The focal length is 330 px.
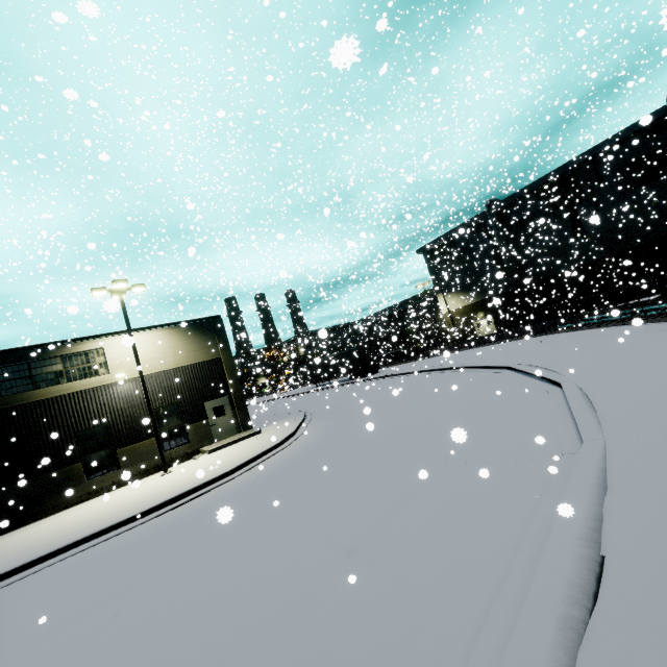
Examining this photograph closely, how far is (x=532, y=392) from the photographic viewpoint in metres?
11.6

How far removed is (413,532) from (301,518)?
278 cm

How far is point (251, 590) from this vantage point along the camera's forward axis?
17.0 ft

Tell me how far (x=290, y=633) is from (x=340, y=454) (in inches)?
284

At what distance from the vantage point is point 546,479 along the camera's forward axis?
5816mm

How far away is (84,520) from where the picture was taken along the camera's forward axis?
38.0 feet

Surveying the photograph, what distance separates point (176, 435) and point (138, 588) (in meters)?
14.0

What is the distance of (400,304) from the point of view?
2751 inches

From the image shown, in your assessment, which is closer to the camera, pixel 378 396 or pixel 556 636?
pixel 556 636

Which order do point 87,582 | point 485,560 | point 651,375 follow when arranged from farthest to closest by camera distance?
point 651,375 > point 87,582 > point 485,560

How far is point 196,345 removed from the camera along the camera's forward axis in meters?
20.9

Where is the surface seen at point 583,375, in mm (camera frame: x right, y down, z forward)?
(8046, 1361, 10750)

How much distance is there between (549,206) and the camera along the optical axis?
3806 centimetres

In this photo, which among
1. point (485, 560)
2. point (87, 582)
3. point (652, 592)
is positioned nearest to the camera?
point (652, 592)

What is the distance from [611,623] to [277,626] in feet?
11.9

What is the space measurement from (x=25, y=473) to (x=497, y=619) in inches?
794

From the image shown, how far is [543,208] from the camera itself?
38.7 meters

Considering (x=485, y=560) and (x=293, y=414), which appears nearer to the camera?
(x=485, y=560)

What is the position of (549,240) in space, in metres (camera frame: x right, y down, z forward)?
(25.11, -10.83, 38.72)

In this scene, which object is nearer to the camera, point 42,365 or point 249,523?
point 249,523

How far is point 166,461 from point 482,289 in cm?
4280

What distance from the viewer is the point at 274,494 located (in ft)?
30.7

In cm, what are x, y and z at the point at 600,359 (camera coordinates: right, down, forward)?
(983, 94, 1227)
